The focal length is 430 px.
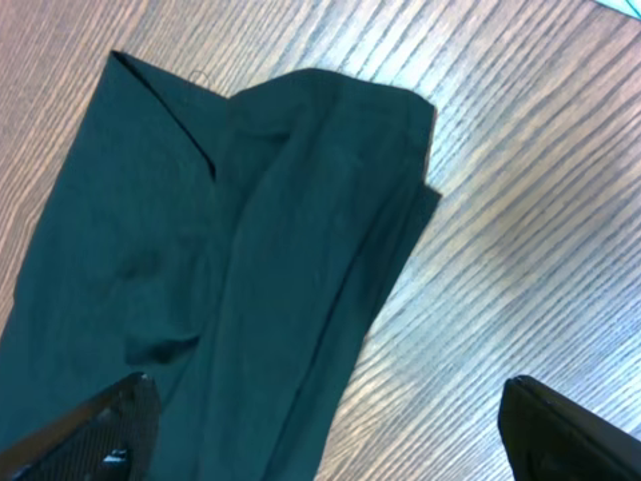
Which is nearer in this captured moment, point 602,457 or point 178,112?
point 602,457

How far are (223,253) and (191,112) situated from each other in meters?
0.09

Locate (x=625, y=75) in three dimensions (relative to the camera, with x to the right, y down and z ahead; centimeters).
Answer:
(14.5, -7.8, 20.1)

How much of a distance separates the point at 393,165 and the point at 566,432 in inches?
7.28

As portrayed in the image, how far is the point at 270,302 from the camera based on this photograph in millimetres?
276

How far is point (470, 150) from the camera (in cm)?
22.7

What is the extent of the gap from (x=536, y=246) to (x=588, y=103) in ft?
0.24

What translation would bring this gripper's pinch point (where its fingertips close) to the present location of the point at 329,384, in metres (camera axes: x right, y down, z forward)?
(0.004, 0.056, 0.180)

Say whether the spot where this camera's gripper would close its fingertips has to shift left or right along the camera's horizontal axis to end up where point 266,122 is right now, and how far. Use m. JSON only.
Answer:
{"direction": "left", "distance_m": 0.033}

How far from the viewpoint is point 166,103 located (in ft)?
0.89

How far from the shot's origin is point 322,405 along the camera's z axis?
0.28 meters

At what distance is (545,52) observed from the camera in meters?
0.21

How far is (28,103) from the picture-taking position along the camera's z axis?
0.30 meters

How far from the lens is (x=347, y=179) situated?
0.25 m

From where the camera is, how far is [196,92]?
0.27 metres

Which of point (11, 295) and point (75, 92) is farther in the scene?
point (11, 295)

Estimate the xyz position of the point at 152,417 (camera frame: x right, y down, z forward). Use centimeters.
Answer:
(-3.6, 3.8, 9.4)

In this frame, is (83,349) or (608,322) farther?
(83,349)

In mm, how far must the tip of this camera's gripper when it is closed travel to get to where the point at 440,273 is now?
163

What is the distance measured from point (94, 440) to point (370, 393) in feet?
0.71

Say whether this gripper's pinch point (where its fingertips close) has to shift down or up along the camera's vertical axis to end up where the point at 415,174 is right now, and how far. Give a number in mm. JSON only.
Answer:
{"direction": "up", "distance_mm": 71}

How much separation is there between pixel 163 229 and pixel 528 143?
22.6 cm

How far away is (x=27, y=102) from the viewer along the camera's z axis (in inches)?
11.93

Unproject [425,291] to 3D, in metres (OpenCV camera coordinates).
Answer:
(0.060, 0.029, 0.247)

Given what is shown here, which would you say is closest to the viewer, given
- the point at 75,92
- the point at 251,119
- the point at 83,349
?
the point at 251,119

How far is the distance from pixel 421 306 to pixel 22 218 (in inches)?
11.60

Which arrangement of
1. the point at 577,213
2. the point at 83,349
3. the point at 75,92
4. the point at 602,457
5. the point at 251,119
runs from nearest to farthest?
the point at 602,457
the point at 577,213
the point at 251,119
the point at 75,92
the point at 83,349
